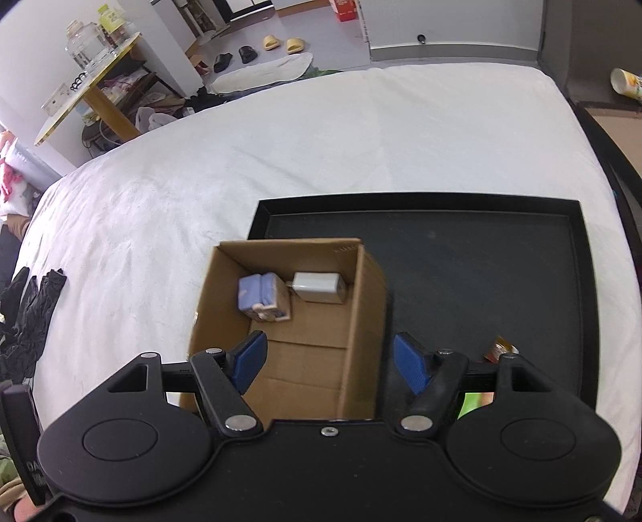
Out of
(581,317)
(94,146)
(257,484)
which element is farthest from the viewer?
(94,146)

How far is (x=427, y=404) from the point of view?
0.06 meters

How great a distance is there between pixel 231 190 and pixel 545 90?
587mm

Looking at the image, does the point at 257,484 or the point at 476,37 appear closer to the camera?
the point at 257,484

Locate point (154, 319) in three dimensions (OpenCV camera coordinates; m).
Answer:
(-0.264, 0.080, 0.390)

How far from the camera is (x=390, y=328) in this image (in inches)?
11.87

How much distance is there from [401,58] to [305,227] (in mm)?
1357

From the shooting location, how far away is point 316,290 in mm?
292

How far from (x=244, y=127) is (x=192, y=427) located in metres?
0.57

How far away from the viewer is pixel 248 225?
412 mm

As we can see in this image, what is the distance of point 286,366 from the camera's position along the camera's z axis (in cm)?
30.7

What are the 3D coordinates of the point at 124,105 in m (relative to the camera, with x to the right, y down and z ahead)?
(-1.005, -0.788, 1.049)

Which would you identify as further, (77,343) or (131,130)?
(131,130)

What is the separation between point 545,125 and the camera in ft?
1.11

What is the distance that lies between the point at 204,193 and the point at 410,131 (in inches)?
13.89

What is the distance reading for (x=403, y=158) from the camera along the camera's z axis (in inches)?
15.27

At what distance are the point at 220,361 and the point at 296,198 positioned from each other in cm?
29.4

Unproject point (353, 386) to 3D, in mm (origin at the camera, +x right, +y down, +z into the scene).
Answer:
(17, 88, 204)

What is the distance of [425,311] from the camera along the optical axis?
0.30 meters

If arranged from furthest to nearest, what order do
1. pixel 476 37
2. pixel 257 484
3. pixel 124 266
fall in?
1. pixel 476 37
2. pixel 124 266
3. pixel 257 484

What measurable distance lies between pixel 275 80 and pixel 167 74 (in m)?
0.66

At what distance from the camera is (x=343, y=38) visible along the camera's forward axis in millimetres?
1427

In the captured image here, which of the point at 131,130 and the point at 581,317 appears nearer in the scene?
the point at 581,317
